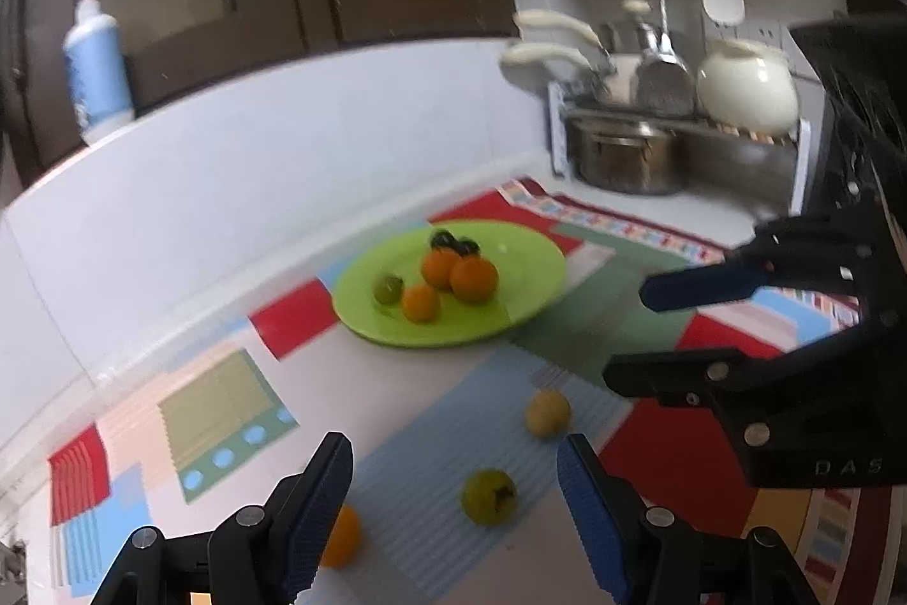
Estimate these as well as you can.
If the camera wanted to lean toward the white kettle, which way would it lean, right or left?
Right
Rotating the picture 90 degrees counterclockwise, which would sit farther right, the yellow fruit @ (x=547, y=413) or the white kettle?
The yellow fruit
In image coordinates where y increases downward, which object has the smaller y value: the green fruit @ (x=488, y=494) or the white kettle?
The white kettle
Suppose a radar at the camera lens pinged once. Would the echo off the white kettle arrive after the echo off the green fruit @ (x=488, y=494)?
Yes
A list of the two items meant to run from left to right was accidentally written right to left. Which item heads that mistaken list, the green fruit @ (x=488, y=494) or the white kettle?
The white kettle
